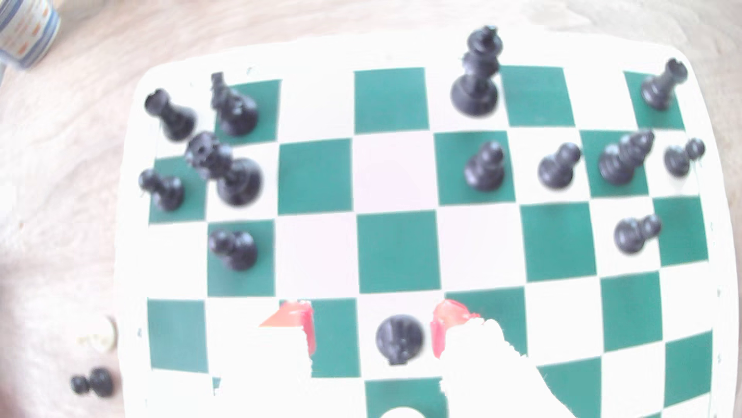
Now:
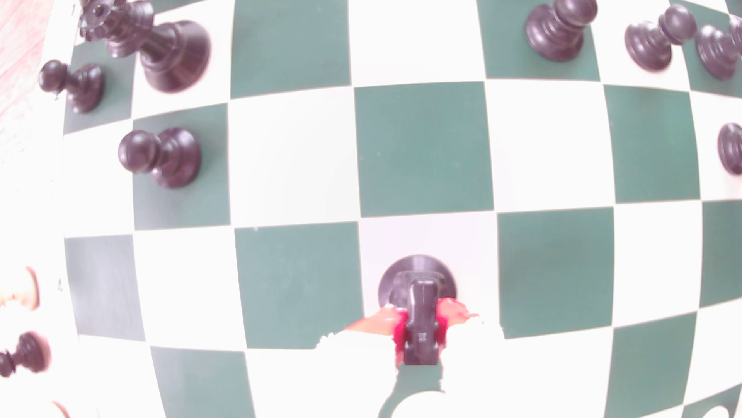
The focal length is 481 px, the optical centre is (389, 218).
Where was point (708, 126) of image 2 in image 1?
[606, 222]
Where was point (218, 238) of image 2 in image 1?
[267, 305]
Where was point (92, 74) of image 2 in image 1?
[175, 184]
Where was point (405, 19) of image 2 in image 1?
[389, 168]
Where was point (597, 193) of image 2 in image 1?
[512, 276]
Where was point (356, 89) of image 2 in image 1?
[357, 215]
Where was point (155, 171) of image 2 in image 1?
[227, 258]
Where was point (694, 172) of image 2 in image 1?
[592, 257]
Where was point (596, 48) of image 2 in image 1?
[514, 179]
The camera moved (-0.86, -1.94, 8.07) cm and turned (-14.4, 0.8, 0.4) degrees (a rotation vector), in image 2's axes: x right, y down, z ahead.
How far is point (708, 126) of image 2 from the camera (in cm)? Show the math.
Match in image 1: (606, 222)
Lens distortion: too large to triangulate
Depth by eye ≈ 12.6 cm
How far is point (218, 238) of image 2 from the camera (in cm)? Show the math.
Match in image 1: (267, 305)
Lens distortion: too large to triangulate
Depth by eye ≈ 13.4 cm
